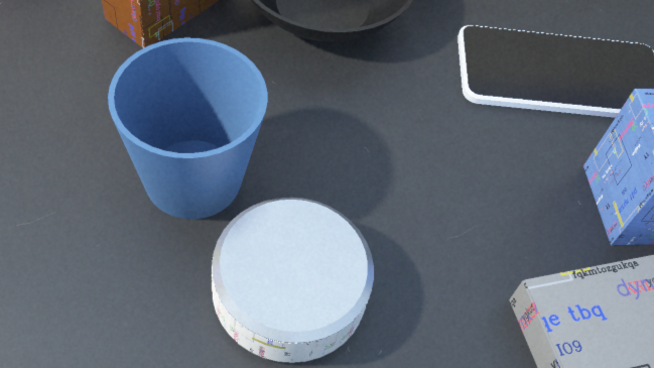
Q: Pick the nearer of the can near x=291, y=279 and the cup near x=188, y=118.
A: the can
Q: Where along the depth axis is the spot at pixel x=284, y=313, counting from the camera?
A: roughly 382 millimeters
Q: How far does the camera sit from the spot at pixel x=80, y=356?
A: roughly 393 millimeters
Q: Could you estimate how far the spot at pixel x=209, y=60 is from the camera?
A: roughly 428 millimeters
